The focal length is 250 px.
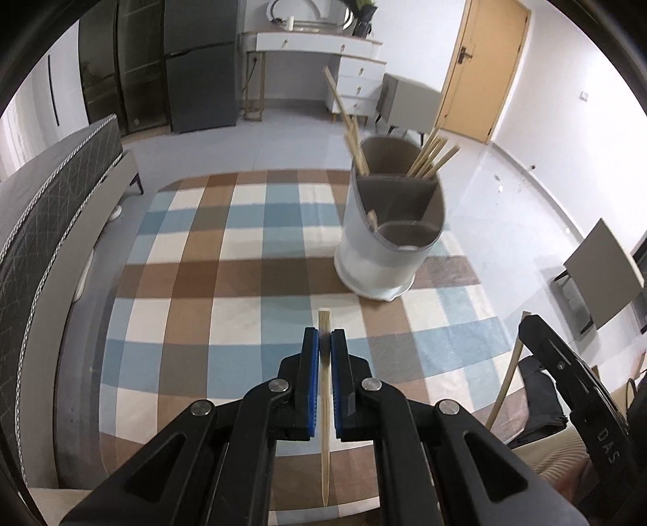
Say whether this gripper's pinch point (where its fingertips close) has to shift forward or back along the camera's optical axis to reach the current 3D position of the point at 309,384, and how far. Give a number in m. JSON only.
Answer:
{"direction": "back", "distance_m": 0.052}

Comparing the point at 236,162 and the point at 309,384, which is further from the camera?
the point at 236,162

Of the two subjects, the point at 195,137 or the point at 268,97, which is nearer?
the point at 195,137

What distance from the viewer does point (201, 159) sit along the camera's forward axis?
3.757 feet

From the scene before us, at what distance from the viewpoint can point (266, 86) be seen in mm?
1649

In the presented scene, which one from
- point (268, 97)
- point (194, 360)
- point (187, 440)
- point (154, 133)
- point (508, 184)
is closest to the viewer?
point (187, 440)

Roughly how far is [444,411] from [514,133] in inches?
129.23

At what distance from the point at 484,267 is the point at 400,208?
870 millimetres

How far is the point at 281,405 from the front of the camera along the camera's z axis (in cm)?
7.2

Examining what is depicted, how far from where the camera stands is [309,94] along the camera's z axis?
178.2cm

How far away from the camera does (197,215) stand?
0.38 meters

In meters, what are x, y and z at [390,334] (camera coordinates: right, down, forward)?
(0.084, 0.072, 0.298)

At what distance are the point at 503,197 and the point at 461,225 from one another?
778mm

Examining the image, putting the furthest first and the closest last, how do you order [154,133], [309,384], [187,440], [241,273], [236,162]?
[154,133]
[236,162]
[241,273]
[309,384]
[187,440]

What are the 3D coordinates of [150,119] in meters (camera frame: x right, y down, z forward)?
(-1.300, -1.182, 1.256)

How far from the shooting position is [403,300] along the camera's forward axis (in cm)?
33.0

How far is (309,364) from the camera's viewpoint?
90 mm

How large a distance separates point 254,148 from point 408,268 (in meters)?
1.31

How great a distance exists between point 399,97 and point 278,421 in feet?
6.03

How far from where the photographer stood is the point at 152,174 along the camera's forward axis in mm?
1034

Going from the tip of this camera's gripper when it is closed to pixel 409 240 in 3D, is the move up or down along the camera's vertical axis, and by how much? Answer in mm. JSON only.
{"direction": "up", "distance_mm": 74}

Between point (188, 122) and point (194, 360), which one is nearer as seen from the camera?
point (194, 360)

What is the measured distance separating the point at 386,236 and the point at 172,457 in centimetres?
24.6

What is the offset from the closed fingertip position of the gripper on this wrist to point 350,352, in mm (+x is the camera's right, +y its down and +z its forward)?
(32, 53, 148)

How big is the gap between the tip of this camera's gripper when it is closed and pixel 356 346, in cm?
16.5

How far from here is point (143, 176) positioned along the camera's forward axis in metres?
1.02

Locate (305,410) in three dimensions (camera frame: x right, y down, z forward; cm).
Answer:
(-0.5, 4.1, 6.8)
